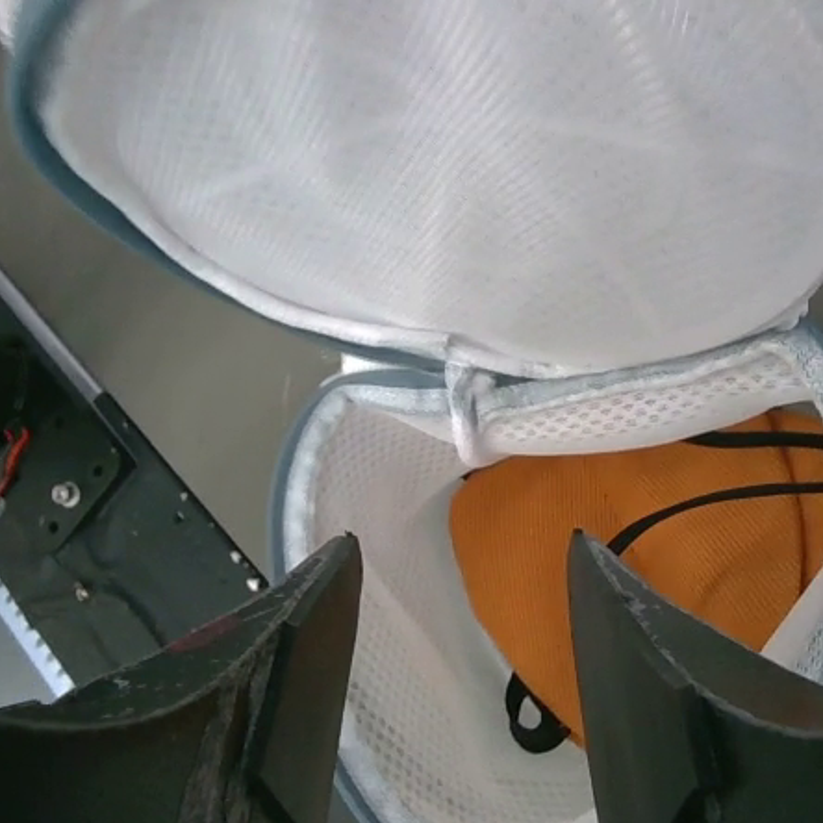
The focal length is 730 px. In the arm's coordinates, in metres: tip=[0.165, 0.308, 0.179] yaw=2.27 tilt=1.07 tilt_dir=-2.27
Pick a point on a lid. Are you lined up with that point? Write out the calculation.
Lid: pixel (508, 186)
Where the gripper would land, going straight down: (588, 562)
Error right in the image ≈ 0.016 m, ignoring height (the point only appears left of the landing spot because of the viewpoint)
Error up in the image ≈ 0.065 m
Image right, in the arm's axes = (cos(yaw), sin(yaw)) = (cos(2.27), sin(2.27)) = (-0.644, 0.765)
Image up, in the arm's axes = (-sin(yaw), cos(yaw)) = (-0.765, -0.644)
Move = error right × image right + error up × image up = 0.016 × (-0.644, 0.765) + 0.065 × (-0.765, -0.644) = (-0.060, -0.030) m
Target = tip + move = (0.165, 0.308) + (-0.060, -0.030) = (0.105, 0.278) m
Length of the move = √((-0.060)² + (-0.030)²) = 0.067 m
Lined up (within 0.02 m)? 0.067 ≥ 0.02, so no
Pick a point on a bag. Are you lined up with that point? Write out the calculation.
Bag: pixel (569, 214)
Where the gripper would land, going straight down: (588, 562)
Error right in the image ≈ 0.026 m, ignoring height (the point only appears left of the landing spot because of the viewpoint)
Error up in the image ≈ 0.060 m
Image right, in the arm's axes = (cos(yaw), sin(yaw)) = (cos(2.27), sin(2.27)) = (-0.644, 0.765)
Image up, in the arm's axes = (-sin(yaw), cos(yaw)) = (-0.765, -0.644)
Move = error right × image right + error up × image up = 0.026 × (-0.644, 0.765) + 0.060 × (-0.765, -0.644) = (-0.063, -0.019) m
Target = tip + move = (0.165, 0.308) + (-0.063, -0.019) = (0.102, 0.289) m
Length of the move = √((-0.063)² + (-0.019)²) = 0.066 m
Lined up (within 0.02 m)? 0.066 ≥ 0.02, so no
